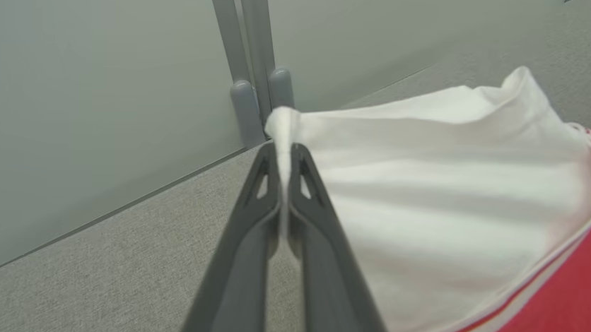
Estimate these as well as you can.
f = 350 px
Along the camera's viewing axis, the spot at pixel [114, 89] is 46.6 cm out.
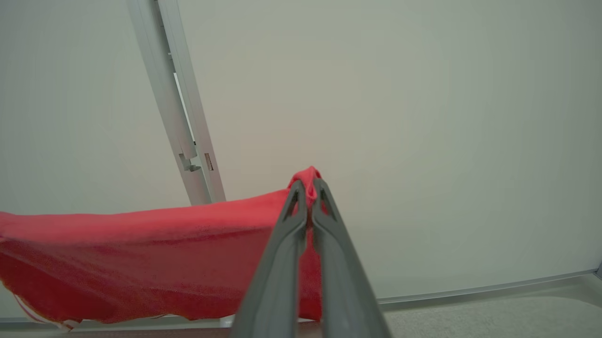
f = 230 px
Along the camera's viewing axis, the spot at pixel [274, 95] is 40.7 cm out.
